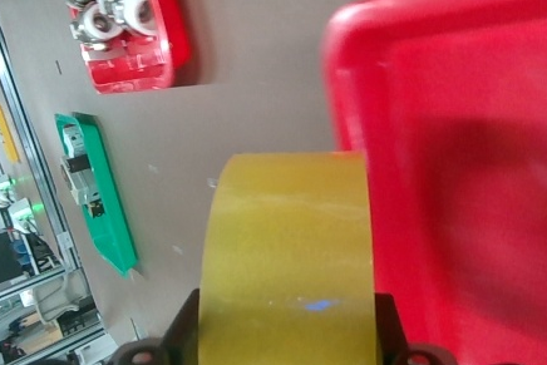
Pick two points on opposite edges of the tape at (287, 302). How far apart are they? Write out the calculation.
True span ≈ 4.6 cm
Edge pixels: (201, 297), (373, 297)
Span in the image = 373 − 201 = 172 px
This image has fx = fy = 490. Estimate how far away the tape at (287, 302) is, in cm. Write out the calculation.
Distance = focal length × true span ÷ span in the image = 490 × 4.6 ÷ 172 = 13.1 cm
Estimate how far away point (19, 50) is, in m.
1.37
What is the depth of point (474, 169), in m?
0.25
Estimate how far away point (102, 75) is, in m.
0.69
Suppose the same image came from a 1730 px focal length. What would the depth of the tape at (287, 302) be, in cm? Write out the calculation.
Distance = focal length × true span ÷ span in the image = 1730 × 4.6 ÷ 172 = 46.3 cm
